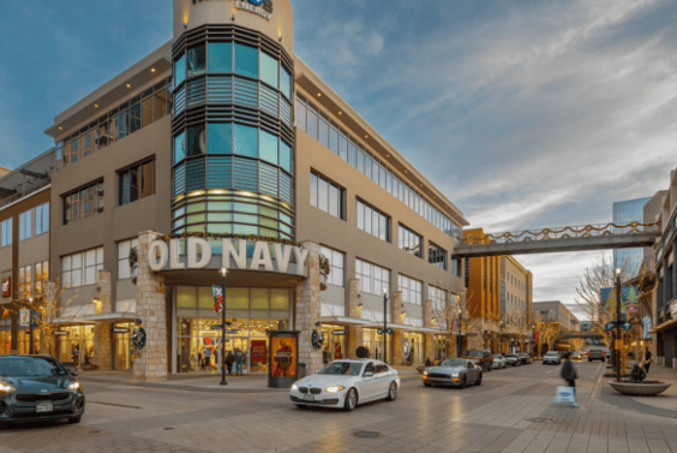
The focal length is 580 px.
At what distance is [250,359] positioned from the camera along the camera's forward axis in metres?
32.8

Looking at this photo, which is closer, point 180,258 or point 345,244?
point 180,258

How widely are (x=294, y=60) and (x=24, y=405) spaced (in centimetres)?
2752

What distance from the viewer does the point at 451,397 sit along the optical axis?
21.5 m

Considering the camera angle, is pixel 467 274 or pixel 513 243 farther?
pixel 467 274

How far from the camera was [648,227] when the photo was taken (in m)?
62.9

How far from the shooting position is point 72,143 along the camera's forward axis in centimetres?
4396

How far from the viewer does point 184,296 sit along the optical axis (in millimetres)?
32705

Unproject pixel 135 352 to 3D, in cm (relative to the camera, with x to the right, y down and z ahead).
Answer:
(-1022, 632, 2917)

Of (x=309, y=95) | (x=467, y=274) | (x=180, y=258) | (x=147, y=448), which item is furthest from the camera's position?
(x=467, y=274)

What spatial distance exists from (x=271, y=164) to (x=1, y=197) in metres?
36.6

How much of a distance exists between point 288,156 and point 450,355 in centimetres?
3701

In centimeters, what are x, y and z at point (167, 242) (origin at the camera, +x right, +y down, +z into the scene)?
(-850, 77, 2871)

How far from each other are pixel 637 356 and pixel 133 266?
7114 cm

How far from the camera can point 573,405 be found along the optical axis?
59.3ft

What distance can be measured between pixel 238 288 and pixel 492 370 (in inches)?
918

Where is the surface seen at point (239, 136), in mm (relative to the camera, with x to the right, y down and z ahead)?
(-5339, -4854, 31036)

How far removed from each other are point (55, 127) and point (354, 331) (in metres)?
28.1

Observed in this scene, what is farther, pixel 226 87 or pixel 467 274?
pixel 467 274

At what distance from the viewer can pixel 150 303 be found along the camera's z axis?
29048 mm

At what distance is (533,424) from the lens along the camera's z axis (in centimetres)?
1438

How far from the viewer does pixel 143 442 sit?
36.7ft

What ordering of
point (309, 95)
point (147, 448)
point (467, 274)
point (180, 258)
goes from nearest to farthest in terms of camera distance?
point (147, 448) → point (180, 258) → point (309, 95) → point (467, 274)
